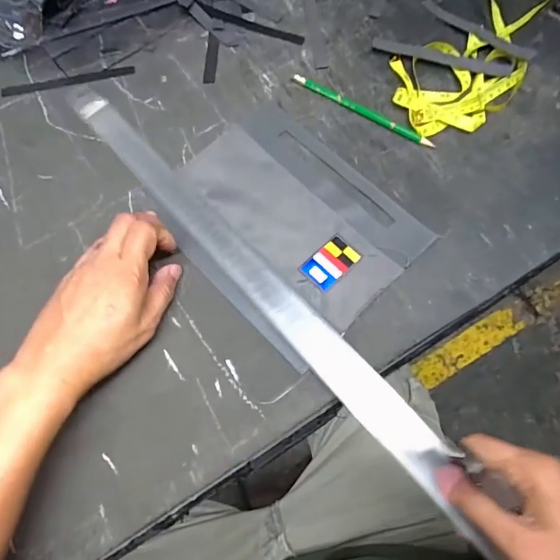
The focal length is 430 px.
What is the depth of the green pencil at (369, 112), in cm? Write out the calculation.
Edges: (293, 76), (435, 147)
Real span across the line of sight ≈ 16.2 cm
Apparent span = √((435 - 293)² + (147 - 76)²) = 159 px
Depth = focal length · real span / apparent span = 430 · 16.2 / 159 = 43.8 cm
